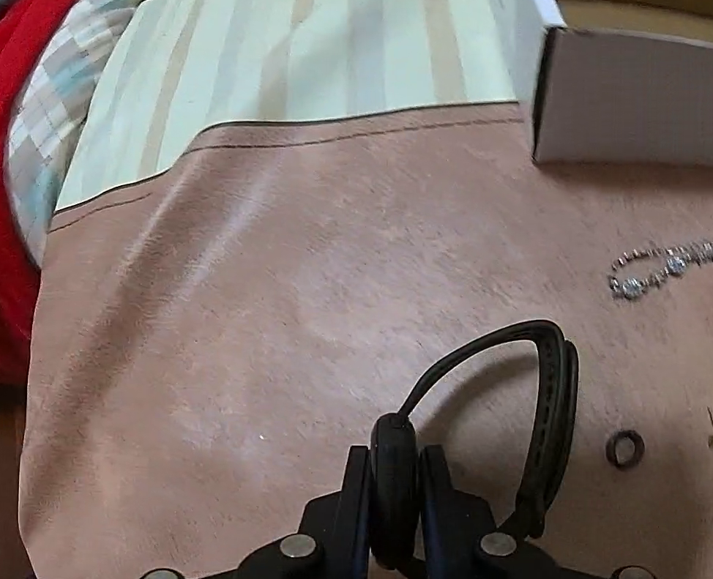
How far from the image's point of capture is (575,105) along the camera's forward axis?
0.425 feet

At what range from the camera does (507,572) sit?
0.195 ft

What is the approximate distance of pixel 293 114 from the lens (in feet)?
0.63

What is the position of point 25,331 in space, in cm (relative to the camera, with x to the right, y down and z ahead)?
(-29.3, 2.7, 31.7)

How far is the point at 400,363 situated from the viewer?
0.15m

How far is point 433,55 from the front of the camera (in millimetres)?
193

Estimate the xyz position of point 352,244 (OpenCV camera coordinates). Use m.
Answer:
(-0.002, -0.017, 0.170)

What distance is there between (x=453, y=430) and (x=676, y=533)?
0.09m

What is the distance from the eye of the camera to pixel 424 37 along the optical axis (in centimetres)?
19.7

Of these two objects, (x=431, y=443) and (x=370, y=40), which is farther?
(x=370, y=40)

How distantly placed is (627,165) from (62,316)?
27.4cm

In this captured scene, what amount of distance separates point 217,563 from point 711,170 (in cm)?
26.0

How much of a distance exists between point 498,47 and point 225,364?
18.8 centimetres

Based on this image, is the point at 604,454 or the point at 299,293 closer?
the point at 604,454

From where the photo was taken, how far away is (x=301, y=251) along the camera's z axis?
0.17 m

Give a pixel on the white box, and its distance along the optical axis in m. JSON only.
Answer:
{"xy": [683, 86], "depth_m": 0.107}

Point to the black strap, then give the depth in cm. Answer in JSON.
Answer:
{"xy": [544, 416], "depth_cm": 11.0}

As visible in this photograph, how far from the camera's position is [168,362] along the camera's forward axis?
17.2 cm

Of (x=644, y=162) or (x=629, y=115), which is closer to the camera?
(x=629, y=115)
